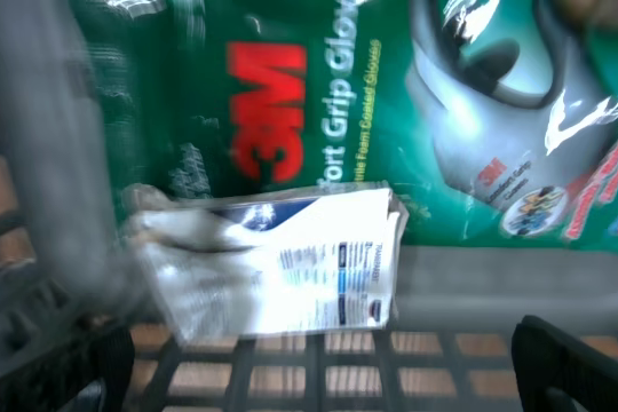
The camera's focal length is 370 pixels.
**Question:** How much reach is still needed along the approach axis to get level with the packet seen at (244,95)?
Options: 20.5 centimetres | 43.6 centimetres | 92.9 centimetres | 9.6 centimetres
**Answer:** 9.6 centimetres

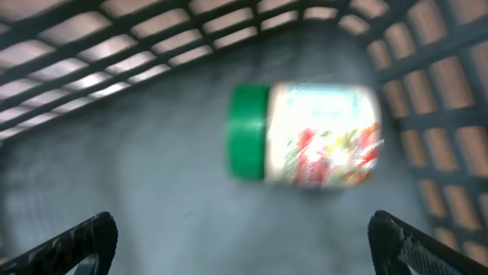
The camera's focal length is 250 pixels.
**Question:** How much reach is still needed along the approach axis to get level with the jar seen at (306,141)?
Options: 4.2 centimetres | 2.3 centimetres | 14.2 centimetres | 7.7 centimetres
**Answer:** 7.7 centimetres

